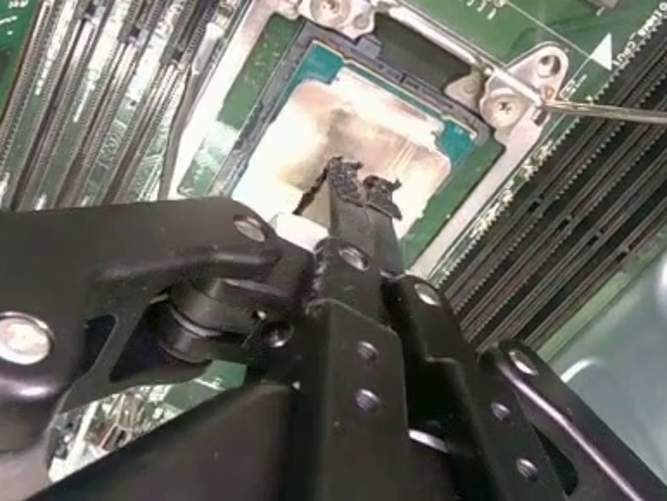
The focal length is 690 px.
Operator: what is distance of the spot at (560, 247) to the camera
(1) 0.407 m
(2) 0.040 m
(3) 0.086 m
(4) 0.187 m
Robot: 4
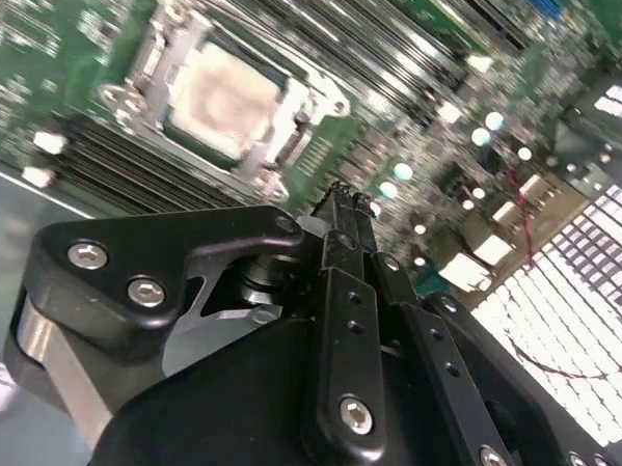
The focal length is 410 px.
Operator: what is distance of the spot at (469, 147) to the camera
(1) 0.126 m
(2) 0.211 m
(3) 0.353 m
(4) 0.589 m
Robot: 2
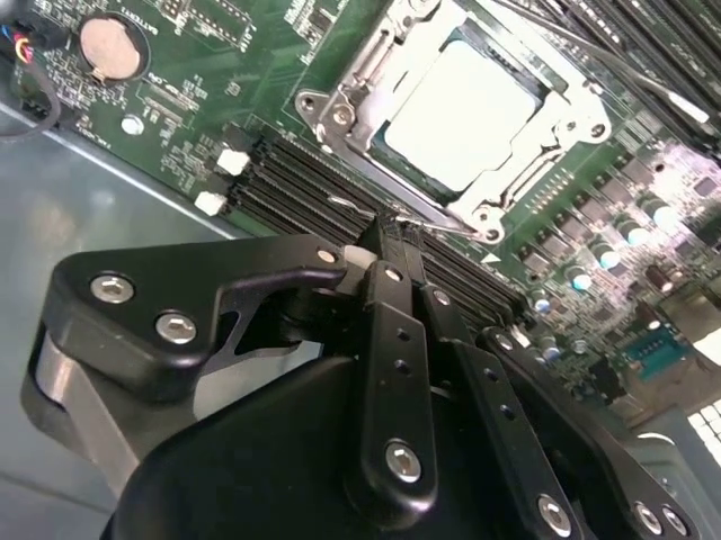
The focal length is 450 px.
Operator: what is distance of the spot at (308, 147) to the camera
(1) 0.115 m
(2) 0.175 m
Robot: 2
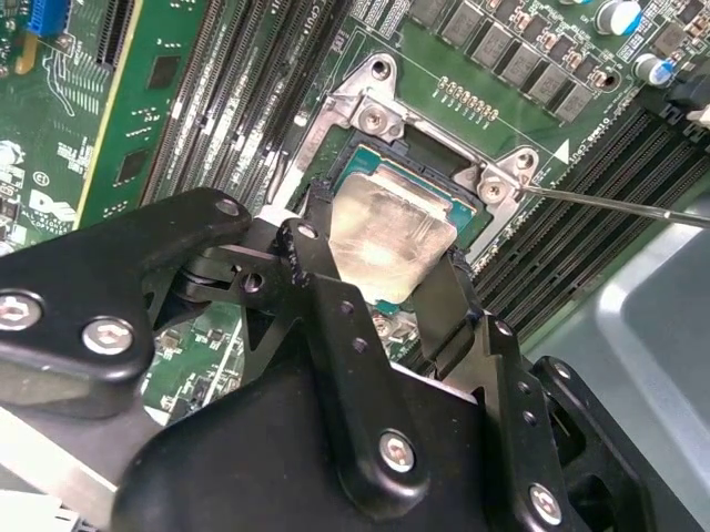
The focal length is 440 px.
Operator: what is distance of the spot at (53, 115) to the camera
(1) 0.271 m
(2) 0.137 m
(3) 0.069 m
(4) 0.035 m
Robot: 2
